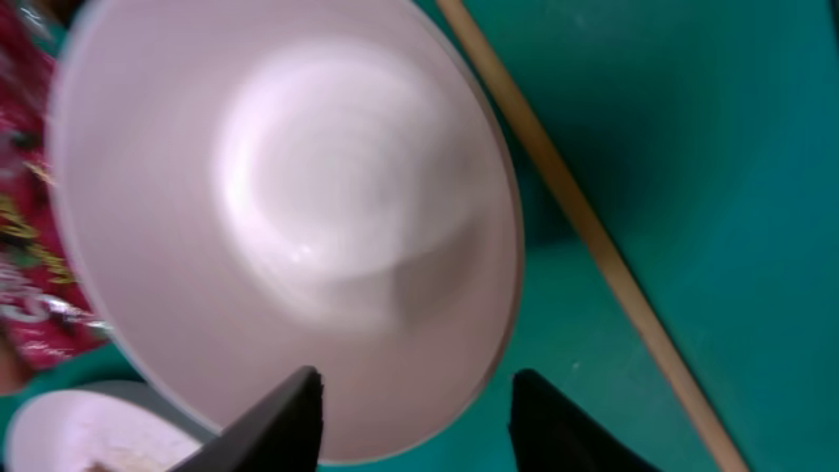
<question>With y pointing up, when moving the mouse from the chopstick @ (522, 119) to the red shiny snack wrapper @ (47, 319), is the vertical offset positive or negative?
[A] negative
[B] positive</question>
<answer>A</answer>
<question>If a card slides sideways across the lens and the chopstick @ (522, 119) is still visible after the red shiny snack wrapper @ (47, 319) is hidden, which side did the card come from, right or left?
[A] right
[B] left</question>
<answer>B</answer>
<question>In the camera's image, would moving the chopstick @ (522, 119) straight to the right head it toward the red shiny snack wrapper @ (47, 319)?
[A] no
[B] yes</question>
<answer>A</answer>
